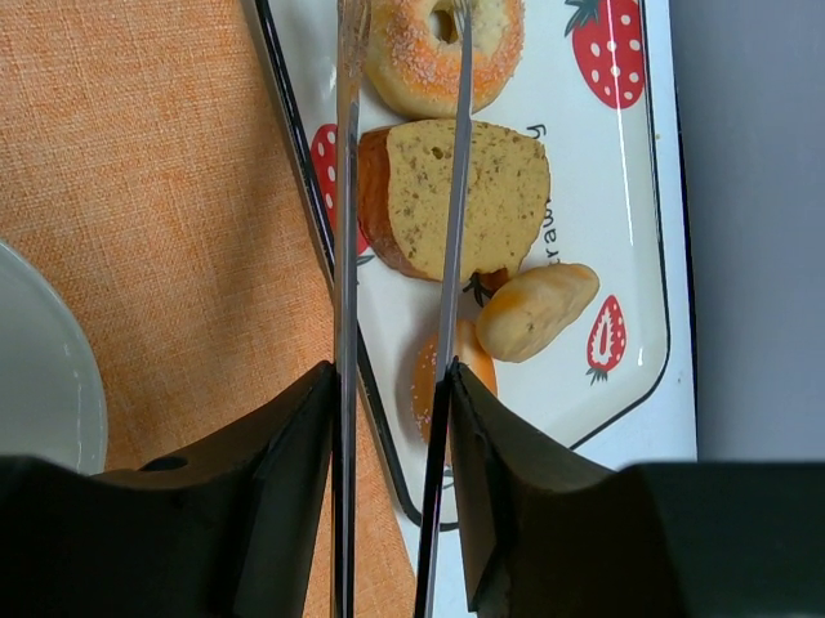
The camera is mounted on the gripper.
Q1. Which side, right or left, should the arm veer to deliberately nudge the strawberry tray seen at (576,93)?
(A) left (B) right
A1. (B)

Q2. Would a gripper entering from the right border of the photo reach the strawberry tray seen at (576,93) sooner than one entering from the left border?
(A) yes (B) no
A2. (A)

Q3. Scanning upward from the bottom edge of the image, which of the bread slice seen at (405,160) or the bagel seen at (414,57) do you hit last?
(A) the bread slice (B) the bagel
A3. (B)

